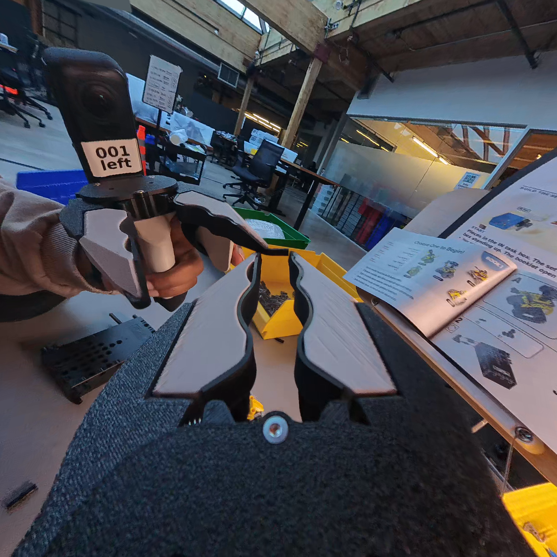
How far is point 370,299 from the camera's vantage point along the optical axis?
366 mm

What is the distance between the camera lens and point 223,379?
6.6 centimetres

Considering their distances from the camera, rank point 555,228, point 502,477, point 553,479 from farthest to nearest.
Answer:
point 502,477 → point 555,228 → point 553,479

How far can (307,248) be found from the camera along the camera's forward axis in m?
3.485

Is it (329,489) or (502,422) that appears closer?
(329,489)

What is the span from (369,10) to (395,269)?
547.1cm

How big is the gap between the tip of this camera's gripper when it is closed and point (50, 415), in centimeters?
27.6

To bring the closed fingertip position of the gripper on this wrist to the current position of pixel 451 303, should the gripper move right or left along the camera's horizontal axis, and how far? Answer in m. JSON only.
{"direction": "right", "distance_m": 0.207}

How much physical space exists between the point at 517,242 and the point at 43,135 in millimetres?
4842

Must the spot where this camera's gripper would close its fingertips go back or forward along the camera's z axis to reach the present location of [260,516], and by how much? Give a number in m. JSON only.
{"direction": "back", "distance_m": 0.113}

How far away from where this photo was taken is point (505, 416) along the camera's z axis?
0.219 meters

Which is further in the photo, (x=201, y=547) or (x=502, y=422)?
(x=502, y=422)

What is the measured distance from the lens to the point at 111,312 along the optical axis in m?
0.353

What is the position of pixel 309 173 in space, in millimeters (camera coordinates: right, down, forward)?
(443, -1515, 3386)

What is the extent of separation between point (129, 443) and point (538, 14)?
5119 mm

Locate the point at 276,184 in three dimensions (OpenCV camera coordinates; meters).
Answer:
(-0.036, -1.777, 4.424)

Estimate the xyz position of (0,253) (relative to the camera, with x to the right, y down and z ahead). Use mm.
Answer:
(-281, -25, 236)

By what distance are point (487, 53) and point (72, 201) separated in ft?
17.952

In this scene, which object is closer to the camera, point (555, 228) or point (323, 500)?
point (323, 500)

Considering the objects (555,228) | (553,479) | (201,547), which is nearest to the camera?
(201,547)

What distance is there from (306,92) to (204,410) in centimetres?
623.0

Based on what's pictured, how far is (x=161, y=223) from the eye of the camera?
20.8cm

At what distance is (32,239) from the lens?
22.9 centimetres

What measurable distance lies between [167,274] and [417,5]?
4.814 meters

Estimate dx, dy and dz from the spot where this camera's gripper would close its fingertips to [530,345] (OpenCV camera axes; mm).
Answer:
(243, 79, 73)

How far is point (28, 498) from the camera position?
18.1cm

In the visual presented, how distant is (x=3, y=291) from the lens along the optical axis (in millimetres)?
262
